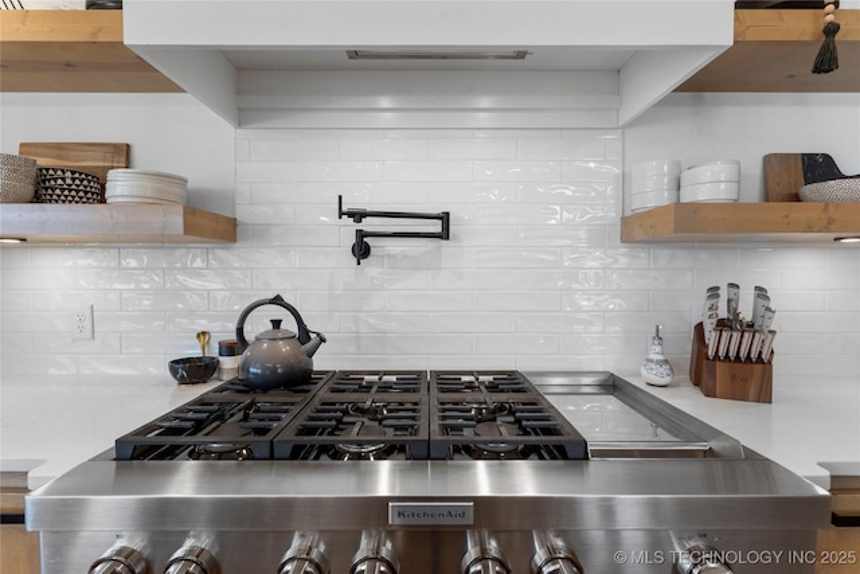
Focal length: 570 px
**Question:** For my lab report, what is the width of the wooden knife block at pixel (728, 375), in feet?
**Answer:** 0.7 ft.

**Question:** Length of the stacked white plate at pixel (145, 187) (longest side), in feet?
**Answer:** 0.8 ft.

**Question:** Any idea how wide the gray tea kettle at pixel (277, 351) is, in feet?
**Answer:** 0.8 ft.

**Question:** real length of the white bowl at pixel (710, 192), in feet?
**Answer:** 0.6 ft.

